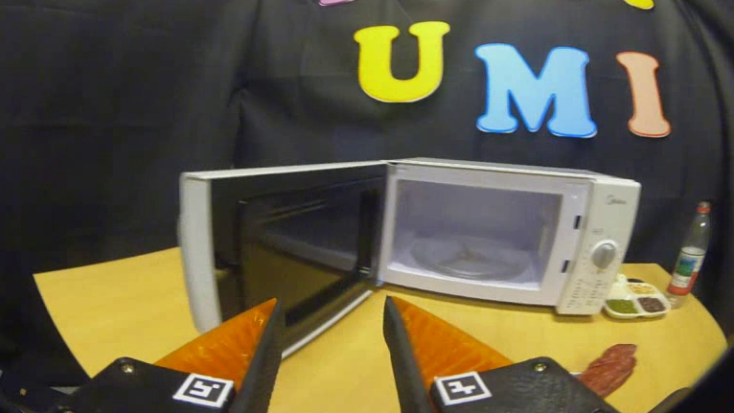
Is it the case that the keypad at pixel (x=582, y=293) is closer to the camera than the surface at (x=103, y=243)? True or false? true
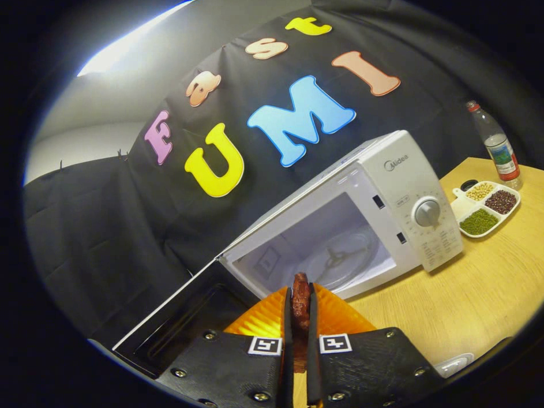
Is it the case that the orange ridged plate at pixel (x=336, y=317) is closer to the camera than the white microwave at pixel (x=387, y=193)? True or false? true
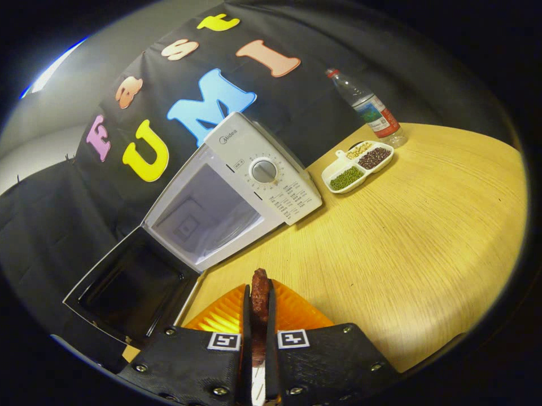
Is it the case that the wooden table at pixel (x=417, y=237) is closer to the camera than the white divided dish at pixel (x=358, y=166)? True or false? true
